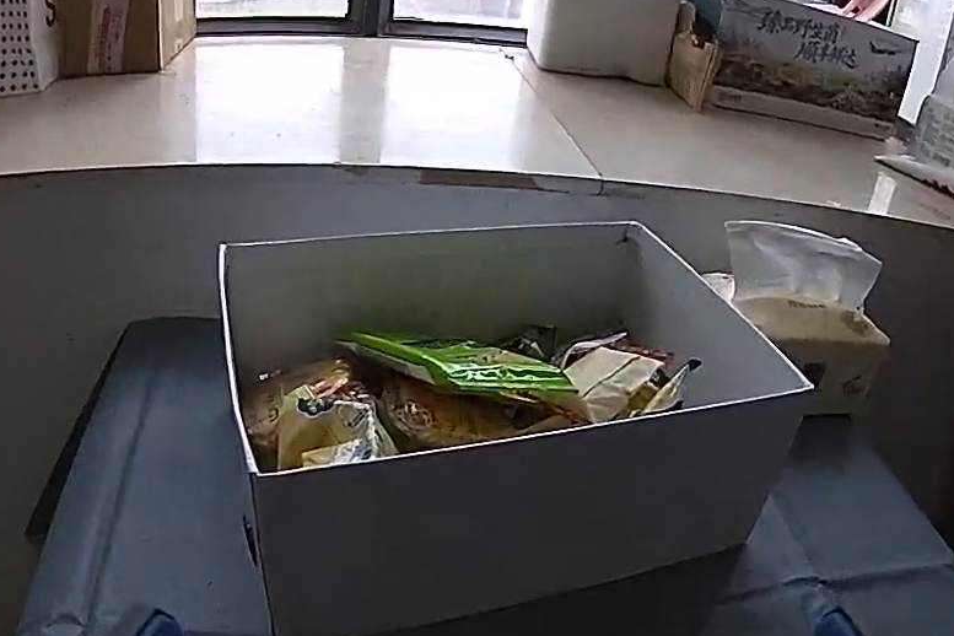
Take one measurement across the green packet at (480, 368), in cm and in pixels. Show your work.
True size ≈ 12.7 cm
Edges: (357, 355), (570, 379)
Apparent size = sqrt((570 - 357)^2 + (379 - 355)^2) = 214 px
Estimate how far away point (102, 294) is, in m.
0.544
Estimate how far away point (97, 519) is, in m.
0.392
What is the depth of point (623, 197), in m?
0.578
